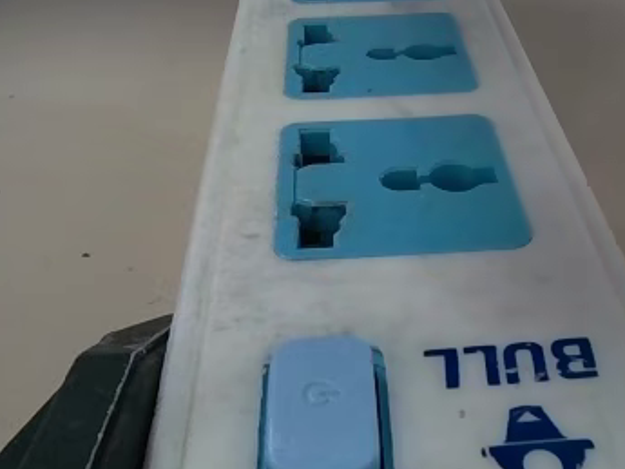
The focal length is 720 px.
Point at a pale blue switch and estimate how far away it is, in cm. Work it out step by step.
Pixel: (317, 417)
Endpoints: (265, 423), (377, 416)
Size in pixels = √((377 − 265)² + (423 − 416)²) = 112 px
Physical size ≈ 1.0 cm
Distance = focal length × physical size / size in pixels = 720 × 1.0 / 112 = 6.4 cm
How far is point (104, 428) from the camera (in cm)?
6.8
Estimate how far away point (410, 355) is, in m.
0.075
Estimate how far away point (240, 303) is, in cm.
8.0
